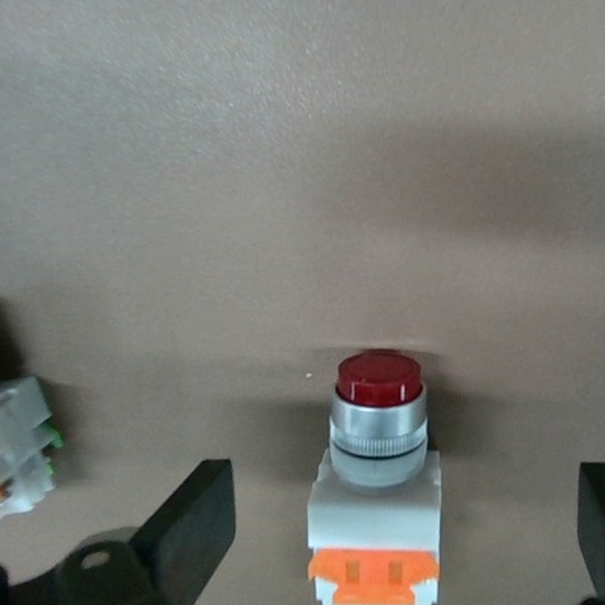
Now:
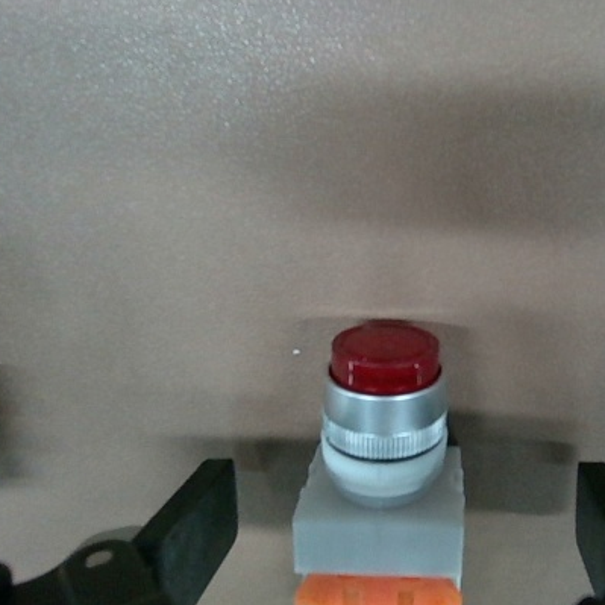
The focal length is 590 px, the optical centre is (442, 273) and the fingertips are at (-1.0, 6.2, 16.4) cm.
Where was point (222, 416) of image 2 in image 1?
[249, 425]
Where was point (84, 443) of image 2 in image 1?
[136, 449]
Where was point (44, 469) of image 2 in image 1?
[103, 471]
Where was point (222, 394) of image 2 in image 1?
[250, 408]
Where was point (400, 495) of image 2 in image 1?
[391, 485]
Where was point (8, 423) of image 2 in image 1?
[76, 434]
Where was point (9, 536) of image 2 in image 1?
[74, 525]
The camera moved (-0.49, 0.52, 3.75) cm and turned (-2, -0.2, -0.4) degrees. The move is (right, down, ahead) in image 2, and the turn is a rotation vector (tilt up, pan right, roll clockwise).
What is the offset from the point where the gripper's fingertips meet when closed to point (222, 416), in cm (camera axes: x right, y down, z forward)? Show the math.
Match in image 1: (249, 425)
Lens distortion: small
Corrected for the turn = (249, 425) rotated by (2, 0.2, 0.4) degrees = (252, 402)
Disparity in x = 252 - 222 = 30 px
Pixels from centre = 252 - 442 = -190 px
Depth = (focal length * move right - pixels from centre * move ahead) / disparity = (590 * (-0.49) - (-190) * 3.75) / 30 = (-289.1 - (-712.5)) / 30 = 423.4 / 30 = 14.1 cm
Right of the camera = (x - centre x) * depth / focal length = (222 - 442) * 14.1 / 590 = -5.3 cm
Down from the camera = (y - centre y) * depth / focal length = (416 - 273) * 14.1 / 590 = 3.4 cm
From the fingertips = (right, down, depth) - fingertips = (-5.3, 3.4, 14.1) - (-1.0, 6.2, 16.4) = (-4.3, -2.8, -2.3) cm
If I closed now, would that point be between the fingertips? no
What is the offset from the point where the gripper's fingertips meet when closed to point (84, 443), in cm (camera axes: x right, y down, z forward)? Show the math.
Match in image 1: (136, 449)
Lens distortion: small
Corrected for the turn = (136, 449) rotated by (2, 0.2, 0.4) degrees = (140, 424)
Disparity in x = 140 - 84 = 56 px
Pixels from centre = 140 - 442 = -302 px
Depth = (focal length * move right - pixels from centre * move ahead) / disparity = (590 * (-0.49) - (-302) * 3.75) / 56 = (-289.1 - (-1132.5)) / 56 = 843.4 / 56 = 15.1 cm
Right of the camera = (x - centre x) * depth / focal length = (84 - 442) * 15.1 / 590 = -9.2 cm
Down from the camera = (y - centre y) * depth / focal length = (443 - 273) * 15.1 / 590 = 4.4 cm
From the fingertips = (right, down, depth) - fingertips = (-9.2, 4.4, 15.1) - (-1.0, 6.2, 16.4) = (-8.2, -1.8, -1.3) cm
If I closed now, would that point be between the fingertips? no
